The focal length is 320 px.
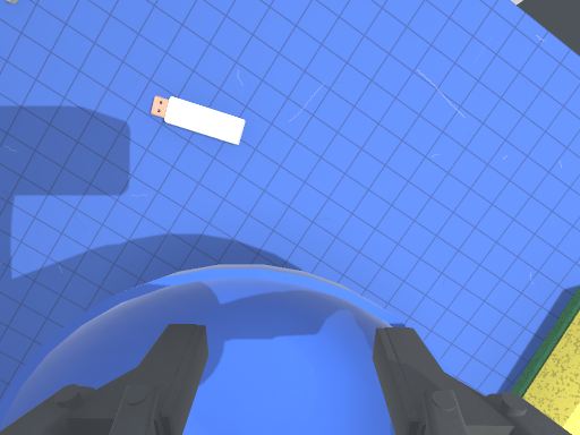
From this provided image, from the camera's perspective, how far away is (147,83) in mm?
142

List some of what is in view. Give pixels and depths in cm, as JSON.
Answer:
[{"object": "bowl", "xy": [254, 344], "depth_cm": 15.7}, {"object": "plug", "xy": [198, 119], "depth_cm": 13.9}]

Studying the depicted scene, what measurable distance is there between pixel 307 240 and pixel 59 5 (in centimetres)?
15.0

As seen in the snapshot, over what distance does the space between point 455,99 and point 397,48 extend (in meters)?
0.036

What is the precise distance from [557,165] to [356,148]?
99mm

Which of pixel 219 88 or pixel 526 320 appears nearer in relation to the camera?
pixel 219 88

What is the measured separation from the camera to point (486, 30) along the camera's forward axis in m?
0.144

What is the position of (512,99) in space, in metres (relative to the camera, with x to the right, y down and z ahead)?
(0.105, -0.056, 0.149)

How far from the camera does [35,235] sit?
0.491ft

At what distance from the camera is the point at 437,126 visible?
0.490 ft

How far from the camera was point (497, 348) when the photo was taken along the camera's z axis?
167mm

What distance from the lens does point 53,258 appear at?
15.2 centimetres

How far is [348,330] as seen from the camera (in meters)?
0.142

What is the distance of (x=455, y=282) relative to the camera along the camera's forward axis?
161 mm

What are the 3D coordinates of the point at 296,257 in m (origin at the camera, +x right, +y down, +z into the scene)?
(0.003, 0.020, 0.156)

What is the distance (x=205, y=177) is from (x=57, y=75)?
0.255ft

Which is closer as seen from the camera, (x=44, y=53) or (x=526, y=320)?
(x=44, y=53)
